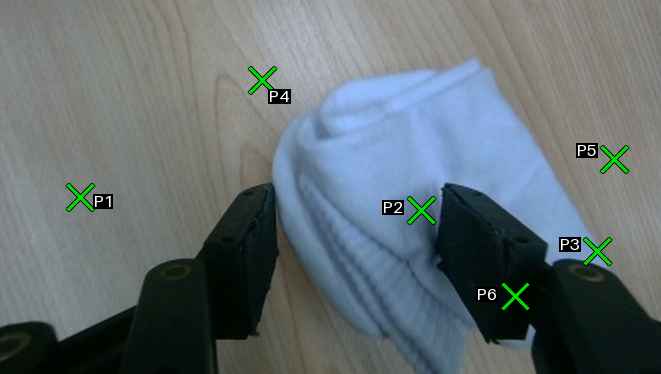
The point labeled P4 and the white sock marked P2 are 0.08 m apart.
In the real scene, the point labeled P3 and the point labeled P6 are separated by 0.06 m, point to point.
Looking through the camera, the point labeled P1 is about 0.12 m away.
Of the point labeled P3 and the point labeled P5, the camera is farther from the point labeled P5.
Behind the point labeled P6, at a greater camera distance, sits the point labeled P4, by 0.06 m.
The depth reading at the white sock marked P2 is 0.09 m.
